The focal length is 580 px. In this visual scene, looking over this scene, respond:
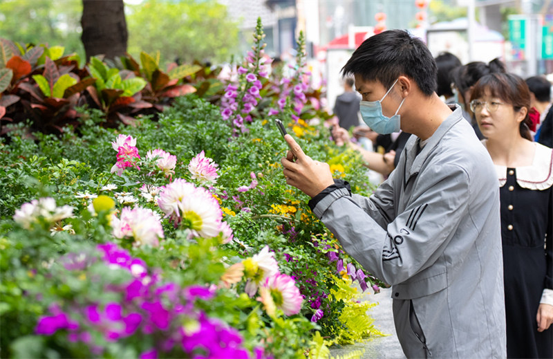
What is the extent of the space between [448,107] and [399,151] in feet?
6.32

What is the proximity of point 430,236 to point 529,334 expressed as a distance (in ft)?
5.23

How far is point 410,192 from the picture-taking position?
2.05 meters

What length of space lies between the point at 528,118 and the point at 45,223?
287cm

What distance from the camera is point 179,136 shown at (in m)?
3.31

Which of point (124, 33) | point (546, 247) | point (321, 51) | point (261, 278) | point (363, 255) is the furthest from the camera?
point (321, 51)

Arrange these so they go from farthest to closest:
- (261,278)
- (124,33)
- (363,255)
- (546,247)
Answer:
(124,33) → (546,247) → (363,255) → (261,278)

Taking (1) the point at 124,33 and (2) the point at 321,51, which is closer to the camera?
(1) the point at 124,33

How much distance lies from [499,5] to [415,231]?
57.8 metres

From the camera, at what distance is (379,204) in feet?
7.77

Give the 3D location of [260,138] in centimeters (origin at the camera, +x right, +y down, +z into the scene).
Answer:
(-9, -23, 328)

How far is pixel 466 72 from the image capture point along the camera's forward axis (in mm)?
4066

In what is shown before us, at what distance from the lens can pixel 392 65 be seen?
1.99 m

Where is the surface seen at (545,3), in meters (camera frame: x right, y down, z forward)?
(20.49, -13.39, 44.25)

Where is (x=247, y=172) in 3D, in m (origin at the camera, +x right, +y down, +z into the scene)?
(-0.14, -0.03, 2.81)

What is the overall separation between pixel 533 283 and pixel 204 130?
78.2 inches

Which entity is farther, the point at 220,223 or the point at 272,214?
the point at 272,214

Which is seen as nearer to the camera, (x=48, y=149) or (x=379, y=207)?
(x=379, y=207)

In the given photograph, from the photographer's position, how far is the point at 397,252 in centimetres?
179

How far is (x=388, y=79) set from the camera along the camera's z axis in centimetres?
202

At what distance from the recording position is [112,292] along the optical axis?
3.02ft

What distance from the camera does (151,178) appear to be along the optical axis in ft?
7.13

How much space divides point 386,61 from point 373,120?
26cm
